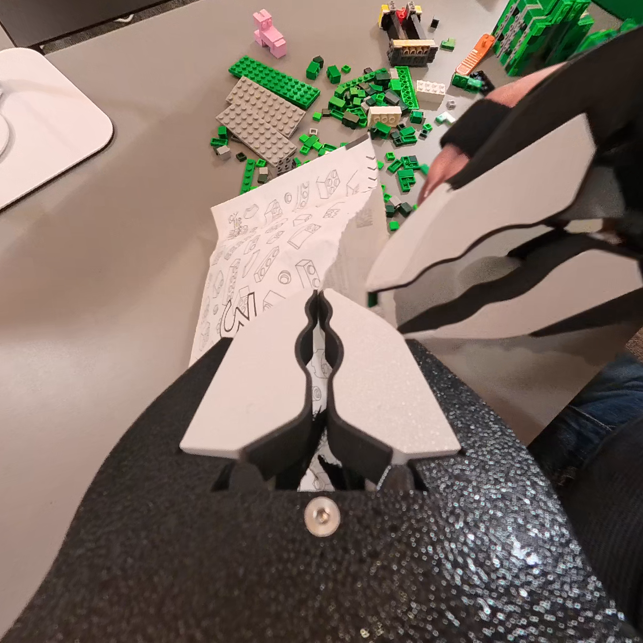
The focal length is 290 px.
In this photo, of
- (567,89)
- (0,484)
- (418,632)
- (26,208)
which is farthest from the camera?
(26,208)

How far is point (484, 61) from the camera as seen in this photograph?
0.348m

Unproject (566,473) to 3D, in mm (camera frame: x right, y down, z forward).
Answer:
(236, 146, 290)

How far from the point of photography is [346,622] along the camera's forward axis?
1.60 inches

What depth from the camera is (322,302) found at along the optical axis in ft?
0.386

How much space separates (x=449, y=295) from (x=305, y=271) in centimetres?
16.9

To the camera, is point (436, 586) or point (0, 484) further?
point (0, 484)

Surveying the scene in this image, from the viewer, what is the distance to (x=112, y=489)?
57 mm

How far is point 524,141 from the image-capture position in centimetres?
9.5

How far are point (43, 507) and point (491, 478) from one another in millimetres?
273

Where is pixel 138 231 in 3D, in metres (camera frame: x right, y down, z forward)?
(-0.161, -0.080, 0.255)

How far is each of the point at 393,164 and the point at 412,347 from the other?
10.39 inches

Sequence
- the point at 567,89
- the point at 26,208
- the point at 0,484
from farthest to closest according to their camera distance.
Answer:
the point at 26,208 > the point at 0,484 > the point at 567,89

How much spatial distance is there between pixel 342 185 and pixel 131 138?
0.247 metres

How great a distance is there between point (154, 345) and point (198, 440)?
19.5 cm

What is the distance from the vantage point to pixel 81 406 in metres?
0.215

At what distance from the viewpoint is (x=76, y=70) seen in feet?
0.972

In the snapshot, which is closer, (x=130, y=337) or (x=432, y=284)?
(x=130, y=337)

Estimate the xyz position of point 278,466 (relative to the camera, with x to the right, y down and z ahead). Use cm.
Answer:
(-1.1, 3.5, 7.3)

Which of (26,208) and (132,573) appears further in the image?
(26,208)

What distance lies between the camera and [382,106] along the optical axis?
0.967 feet

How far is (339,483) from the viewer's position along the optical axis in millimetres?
215

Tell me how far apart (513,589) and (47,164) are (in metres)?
0.396
